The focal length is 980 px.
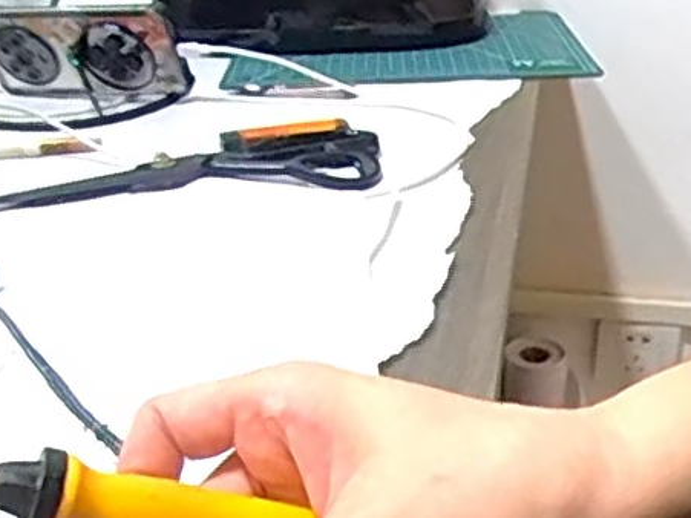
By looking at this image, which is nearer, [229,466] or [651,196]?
[229,466]

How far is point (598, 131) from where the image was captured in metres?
1.01

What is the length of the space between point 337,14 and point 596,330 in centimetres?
47.3

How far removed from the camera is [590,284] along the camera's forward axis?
1.07 m

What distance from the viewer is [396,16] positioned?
840 millimetres

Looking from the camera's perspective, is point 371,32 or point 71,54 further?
point 371,32

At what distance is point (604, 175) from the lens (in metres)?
1.03

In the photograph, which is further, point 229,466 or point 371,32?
point 371,32

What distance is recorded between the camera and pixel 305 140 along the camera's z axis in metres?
0.61

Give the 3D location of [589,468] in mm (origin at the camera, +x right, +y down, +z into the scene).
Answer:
(57, 49, 230)

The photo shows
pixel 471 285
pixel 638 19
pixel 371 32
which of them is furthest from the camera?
pixel 638 19

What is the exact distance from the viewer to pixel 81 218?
0.57 metres

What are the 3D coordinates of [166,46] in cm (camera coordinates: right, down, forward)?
(-12.8, -15.2, 69.3)

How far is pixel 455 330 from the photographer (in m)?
0.42

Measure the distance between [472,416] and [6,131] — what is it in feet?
1.66

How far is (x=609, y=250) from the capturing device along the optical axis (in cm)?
106.2

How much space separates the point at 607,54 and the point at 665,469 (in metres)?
0.82

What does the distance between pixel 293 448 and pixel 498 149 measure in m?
0.40

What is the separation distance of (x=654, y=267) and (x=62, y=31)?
2.205ft

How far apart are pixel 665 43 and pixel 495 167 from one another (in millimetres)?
486

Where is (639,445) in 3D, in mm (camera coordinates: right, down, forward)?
(72, 46, 243)

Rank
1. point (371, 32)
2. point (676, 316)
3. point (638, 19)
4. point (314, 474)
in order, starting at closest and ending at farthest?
point (314, 474) → point (371, 32) → point (638, 19) → point (676, 316)

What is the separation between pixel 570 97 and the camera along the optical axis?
97.9 cm
